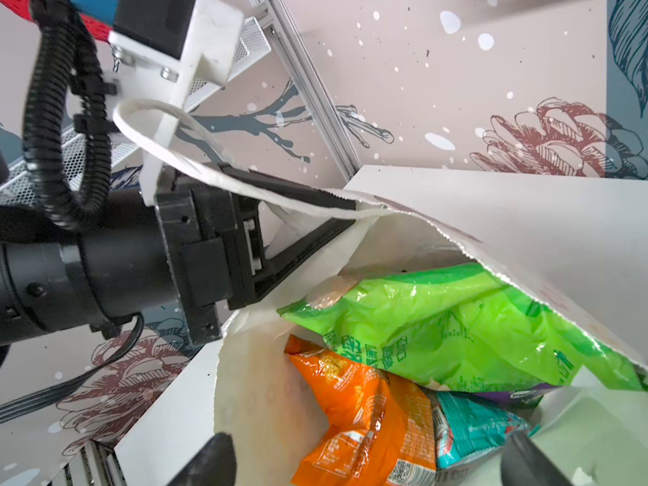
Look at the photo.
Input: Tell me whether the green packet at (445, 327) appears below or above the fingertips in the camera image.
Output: Above
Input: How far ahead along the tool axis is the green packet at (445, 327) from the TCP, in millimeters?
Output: 135mm
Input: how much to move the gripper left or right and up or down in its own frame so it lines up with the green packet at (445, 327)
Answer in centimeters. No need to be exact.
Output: Right by 5cm and down by 7cm
